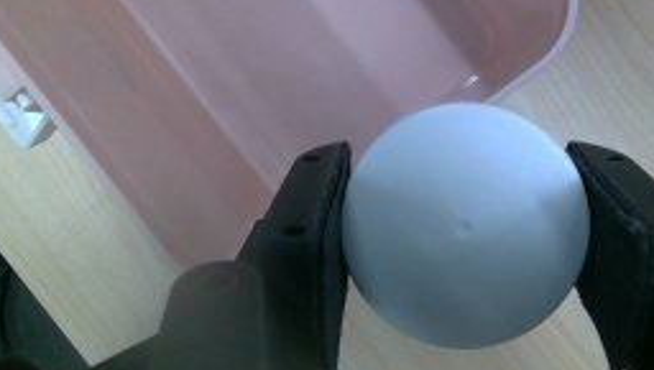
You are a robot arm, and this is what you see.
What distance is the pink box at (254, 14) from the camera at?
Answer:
11.7 in.
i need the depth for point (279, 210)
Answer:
3.3 in.
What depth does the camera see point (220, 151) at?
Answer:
11.9 in.
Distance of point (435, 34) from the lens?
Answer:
11.3 in.
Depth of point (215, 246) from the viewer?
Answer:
8.6 in.
